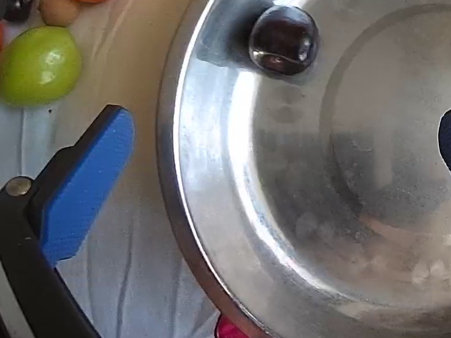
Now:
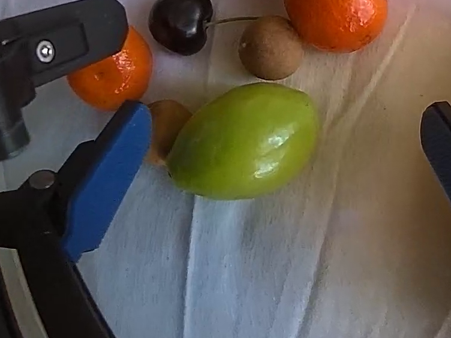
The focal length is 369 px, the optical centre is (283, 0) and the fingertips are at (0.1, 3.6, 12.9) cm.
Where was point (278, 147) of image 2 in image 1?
[53, 64]
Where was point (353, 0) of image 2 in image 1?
out of view
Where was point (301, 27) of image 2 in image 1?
out of view
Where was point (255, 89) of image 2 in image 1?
[35, 30]
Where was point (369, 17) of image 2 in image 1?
out of view
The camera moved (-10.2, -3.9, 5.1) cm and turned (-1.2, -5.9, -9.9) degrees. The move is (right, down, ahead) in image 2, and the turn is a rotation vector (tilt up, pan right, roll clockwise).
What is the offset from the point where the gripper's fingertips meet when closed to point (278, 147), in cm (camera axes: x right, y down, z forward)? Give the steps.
Same point in image 1: (53, 64)
Lens distortion: too large to triangulate
Depth by eye ≈ 10.7 cm
Right of the camera ≈ -0.2 cm
Down from the camera ≈ 4.5 cm
From the fingertips = (right, down, depth) − fingertips = (-0.2, 4.5, 10.7) − (0.1, 3.6, 12.9) = (-0.3, 0.9, -2.2) cm
Between the fingers? yes
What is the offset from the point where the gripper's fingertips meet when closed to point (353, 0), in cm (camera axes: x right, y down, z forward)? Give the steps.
Same point in image 1: out of view, so can't triangulate
Depth by eye ≈ 12.4 cm
Right of the camera = (x − centre x) × depth ÷ focal length = (353 − 283) × 12.4 ÷ 369 = 2.4 cm
Down from the camera = (y − centre y) × depth ÷ focal length = (0 − 0) × 12.4 ÷ 369 = 0.0 cm
From the fingertips = (right, down, depth) − fingertips = (2.4, 0.0, 12.4) − (0.1, 3.6, 12.9) = (2.3, -3.6, -0.5) cm
Between the fingers? no
